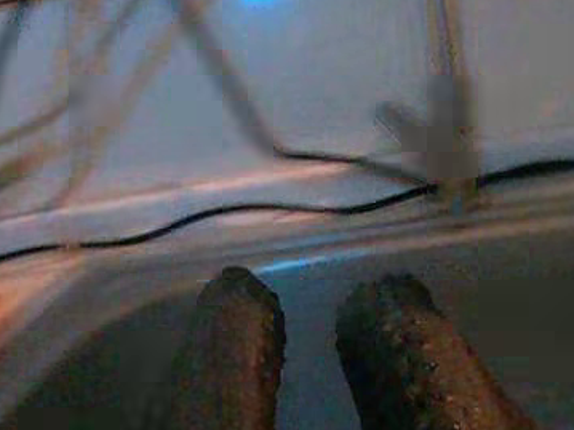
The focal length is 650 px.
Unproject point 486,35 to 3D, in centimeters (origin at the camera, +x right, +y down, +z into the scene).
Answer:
(13.7, -12.3, 45.0)

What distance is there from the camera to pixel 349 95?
1.469 feet

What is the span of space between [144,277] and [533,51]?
306 mm

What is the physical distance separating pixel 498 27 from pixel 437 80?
0.068 metres

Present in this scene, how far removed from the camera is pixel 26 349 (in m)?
0.330

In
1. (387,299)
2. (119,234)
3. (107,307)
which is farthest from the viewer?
(119,234)

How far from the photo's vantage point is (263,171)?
472 millimetres

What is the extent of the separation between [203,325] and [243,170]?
39.7 cm

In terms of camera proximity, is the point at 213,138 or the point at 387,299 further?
the point at 213,138

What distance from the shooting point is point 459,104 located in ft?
1.365

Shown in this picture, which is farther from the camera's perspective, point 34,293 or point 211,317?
point 34,293

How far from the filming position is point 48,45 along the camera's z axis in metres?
0.449

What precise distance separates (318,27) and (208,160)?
122mm

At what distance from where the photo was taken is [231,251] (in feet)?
1.398

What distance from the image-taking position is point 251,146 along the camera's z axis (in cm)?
46.6

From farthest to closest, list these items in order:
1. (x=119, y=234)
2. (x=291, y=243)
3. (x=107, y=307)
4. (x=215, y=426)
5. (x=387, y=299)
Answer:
1. (x=119, y=234)
2. (x=291, y=243)
3. (x=107, y=307)
4. (x=387, y=299)
5. (x=215, y=426)

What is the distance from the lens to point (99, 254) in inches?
18.83

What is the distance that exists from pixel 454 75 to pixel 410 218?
0.311ft

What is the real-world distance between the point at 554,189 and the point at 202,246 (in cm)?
24.3

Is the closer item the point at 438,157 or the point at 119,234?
the point at 438,157

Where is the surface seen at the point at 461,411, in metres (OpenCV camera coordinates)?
(0.018, 0.021, 0.066)

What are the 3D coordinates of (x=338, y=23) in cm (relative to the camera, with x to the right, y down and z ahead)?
(3.4, -12.8, 43.6)

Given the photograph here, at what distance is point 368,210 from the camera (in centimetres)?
46.1
